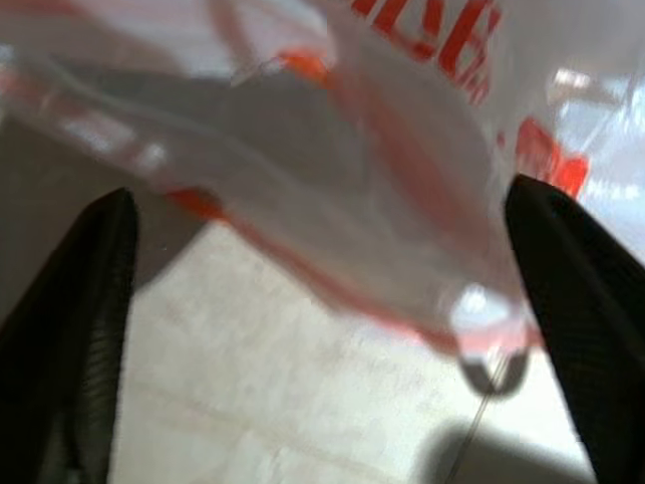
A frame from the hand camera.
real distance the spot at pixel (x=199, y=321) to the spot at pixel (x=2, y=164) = 0.145 m
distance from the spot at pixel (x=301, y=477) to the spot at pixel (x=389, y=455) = 0.057 m
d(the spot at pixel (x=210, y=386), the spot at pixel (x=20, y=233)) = 0.144 m
